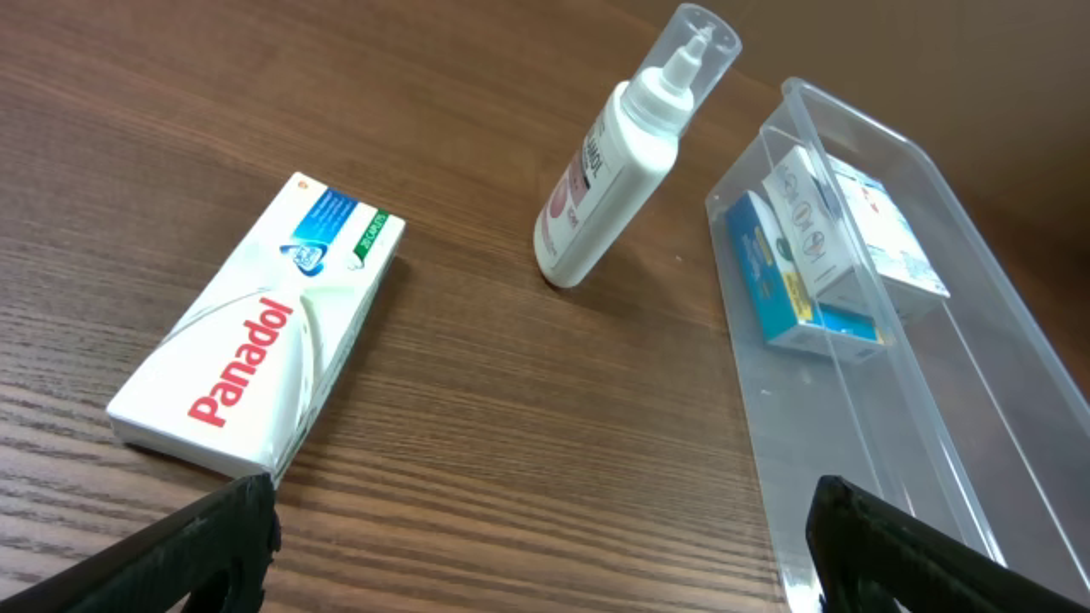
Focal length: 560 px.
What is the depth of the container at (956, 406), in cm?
29.7
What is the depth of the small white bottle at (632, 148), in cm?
25.5
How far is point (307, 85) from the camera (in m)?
0.305
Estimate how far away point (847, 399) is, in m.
0.242
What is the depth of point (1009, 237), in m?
0.683
